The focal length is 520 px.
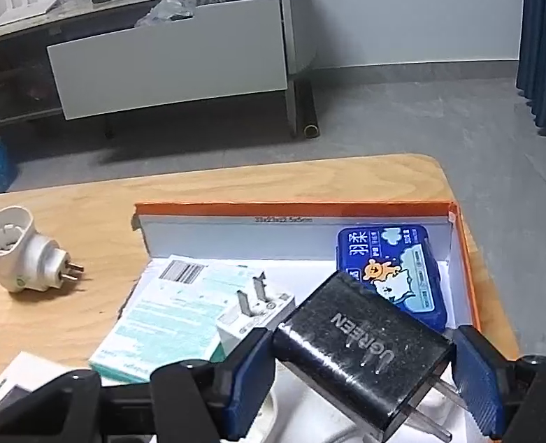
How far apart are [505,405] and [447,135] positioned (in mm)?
1335

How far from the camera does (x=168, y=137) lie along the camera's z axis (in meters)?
1.521

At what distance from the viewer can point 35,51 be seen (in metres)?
1.336

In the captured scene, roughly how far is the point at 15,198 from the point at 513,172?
1047 mm

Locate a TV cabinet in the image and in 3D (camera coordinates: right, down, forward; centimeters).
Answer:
(168, 60), at (-25.6, -37.8, 118.6)

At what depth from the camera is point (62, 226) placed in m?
0.459

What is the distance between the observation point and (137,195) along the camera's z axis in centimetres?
48.4

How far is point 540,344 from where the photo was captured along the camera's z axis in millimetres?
713

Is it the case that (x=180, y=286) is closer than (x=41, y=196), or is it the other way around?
(x=180, y=286)

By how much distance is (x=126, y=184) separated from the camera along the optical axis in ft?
1.655

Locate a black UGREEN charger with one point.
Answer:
(364, 360)

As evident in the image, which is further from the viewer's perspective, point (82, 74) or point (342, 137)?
point (342, 137)

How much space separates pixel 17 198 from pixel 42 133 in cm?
131.8

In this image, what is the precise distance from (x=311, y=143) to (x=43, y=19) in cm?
85.3

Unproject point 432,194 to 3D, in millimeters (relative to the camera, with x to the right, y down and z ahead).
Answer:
(131, -22, 418)

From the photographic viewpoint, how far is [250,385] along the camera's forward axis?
11.0 cm

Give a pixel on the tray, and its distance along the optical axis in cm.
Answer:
(287,210), 34.3 cm

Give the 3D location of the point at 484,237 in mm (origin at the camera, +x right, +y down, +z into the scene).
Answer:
(409, 32, 953)

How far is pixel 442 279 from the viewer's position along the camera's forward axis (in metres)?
0.295

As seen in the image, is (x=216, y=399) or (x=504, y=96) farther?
(x=504, y=96)
